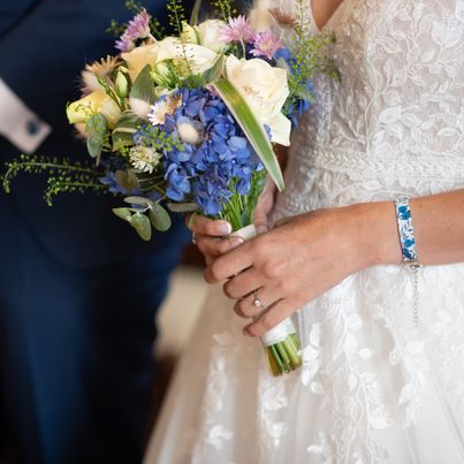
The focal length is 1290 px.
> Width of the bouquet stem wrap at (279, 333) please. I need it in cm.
3.0 centimeters wide.
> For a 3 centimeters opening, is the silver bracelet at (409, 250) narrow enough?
Yes.
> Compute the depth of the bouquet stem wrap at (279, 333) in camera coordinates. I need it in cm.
Depth: 108.6 centimeters.
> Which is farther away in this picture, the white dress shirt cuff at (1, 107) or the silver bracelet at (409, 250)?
That's the white dress shirt cuff.
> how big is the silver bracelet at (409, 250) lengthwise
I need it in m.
Best guess, 0.107 meters.
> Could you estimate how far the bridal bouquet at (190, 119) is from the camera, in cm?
Roughly 98.4 centimeters from the viewpoint.
